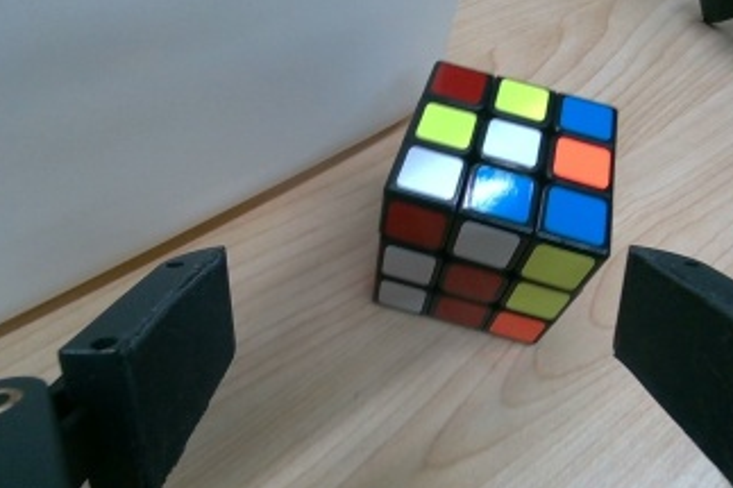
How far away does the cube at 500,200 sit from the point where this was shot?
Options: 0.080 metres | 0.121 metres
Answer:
0.121 metres
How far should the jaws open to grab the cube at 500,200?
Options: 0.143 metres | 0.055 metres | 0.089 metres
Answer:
0.055 metres
